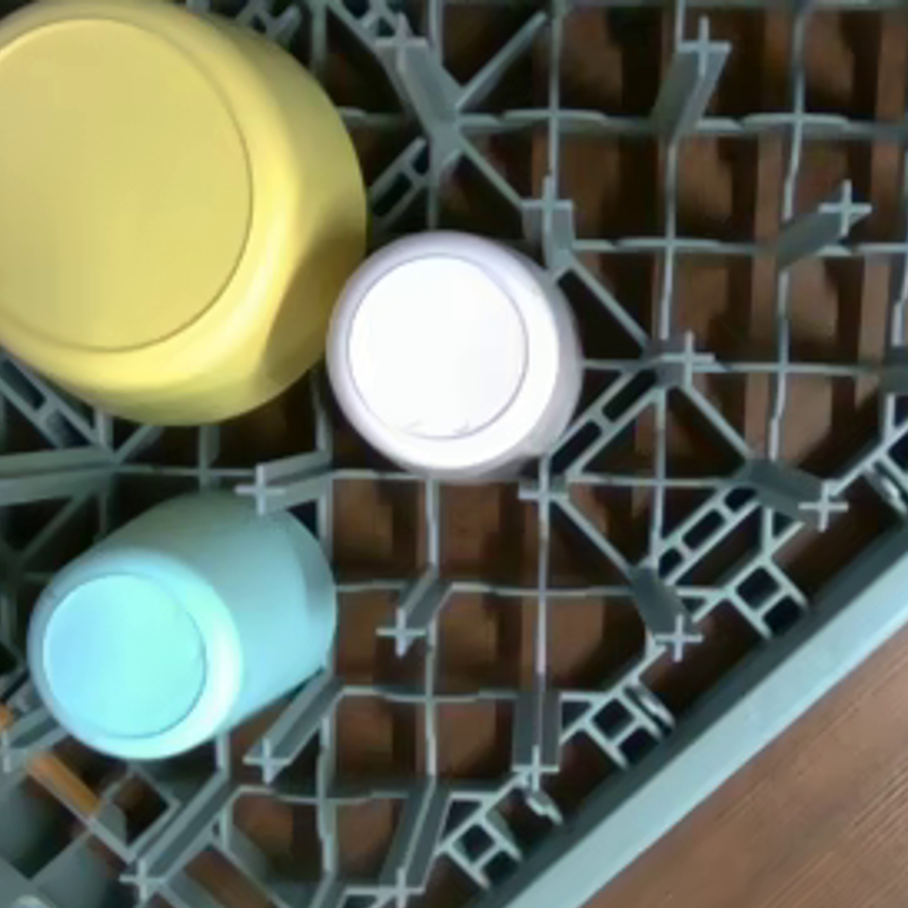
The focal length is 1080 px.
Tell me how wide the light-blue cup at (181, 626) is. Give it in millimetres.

Approx. 59 mm

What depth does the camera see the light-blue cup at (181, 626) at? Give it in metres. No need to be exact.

Approx. 0.28 m

